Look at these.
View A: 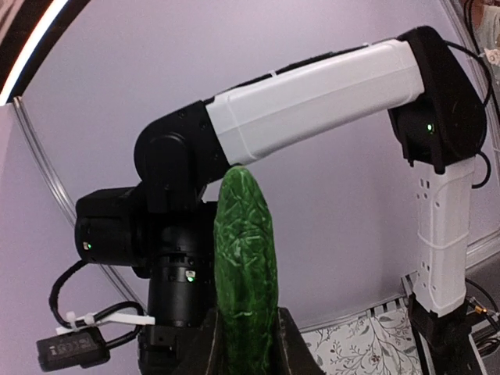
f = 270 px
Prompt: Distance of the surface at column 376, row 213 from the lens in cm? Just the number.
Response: 47.4

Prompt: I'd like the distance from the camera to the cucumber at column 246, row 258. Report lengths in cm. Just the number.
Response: 7.7

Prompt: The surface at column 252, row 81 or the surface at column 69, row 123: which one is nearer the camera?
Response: surface at column 252, row 81

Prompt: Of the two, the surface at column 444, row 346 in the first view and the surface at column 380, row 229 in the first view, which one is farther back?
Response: surface at column 380, row 229 in the first view

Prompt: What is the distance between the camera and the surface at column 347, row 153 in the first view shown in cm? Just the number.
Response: 45.0

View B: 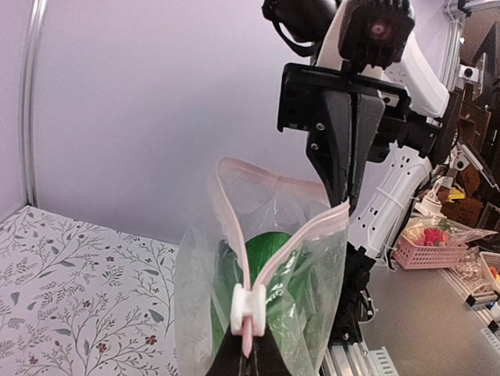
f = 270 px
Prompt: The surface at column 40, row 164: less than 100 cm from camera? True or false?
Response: true

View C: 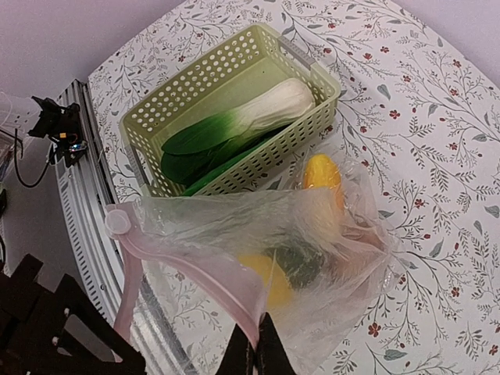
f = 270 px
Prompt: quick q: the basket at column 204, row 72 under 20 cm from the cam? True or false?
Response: false

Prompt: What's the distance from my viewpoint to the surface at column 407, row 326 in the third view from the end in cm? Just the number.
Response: 39.2

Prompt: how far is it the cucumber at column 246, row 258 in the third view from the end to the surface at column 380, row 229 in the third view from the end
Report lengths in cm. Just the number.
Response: 49.0

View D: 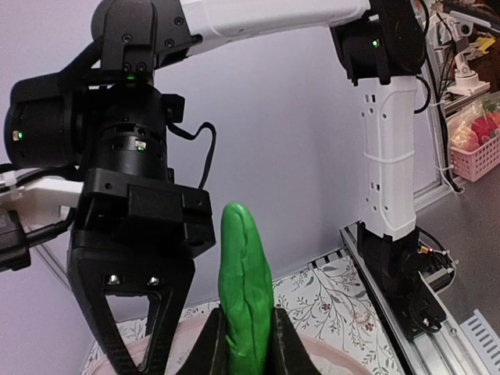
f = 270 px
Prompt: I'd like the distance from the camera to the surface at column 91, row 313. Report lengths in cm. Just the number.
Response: 9.8

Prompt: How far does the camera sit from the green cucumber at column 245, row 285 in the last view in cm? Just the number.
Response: 8.1

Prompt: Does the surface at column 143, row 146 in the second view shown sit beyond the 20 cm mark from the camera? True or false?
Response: true

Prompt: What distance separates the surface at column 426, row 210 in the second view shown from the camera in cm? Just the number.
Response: 107.9

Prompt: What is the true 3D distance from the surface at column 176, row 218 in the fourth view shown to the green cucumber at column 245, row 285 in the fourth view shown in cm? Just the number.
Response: 5.0

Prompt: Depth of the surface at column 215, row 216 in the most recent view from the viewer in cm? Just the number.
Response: 55.0

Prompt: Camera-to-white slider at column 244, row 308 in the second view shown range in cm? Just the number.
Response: 7.7

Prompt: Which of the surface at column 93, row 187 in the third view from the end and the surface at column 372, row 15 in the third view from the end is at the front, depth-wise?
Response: surface at column 372, row 15 in the third view from the end

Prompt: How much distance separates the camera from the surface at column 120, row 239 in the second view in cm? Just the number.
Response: 54.0

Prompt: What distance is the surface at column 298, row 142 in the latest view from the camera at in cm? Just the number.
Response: 49.8

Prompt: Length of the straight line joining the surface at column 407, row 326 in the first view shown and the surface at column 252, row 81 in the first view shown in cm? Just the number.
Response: 49.8

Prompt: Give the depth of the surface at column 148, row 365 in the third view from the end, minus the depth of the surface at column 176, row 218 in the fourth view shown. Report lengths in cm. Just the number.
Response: 17.2

